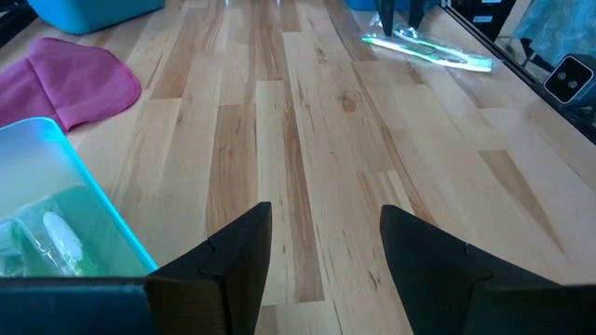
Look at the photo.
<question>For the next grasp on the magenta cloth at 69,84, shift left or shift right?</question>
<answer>left</answer>
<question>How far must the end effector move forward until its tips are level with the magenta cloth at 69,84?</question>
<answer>276 mm</answer>
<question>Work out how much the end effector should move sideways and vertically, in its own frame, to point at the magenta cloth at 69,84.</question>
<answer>left 289 mm, up 30 mm</answer>
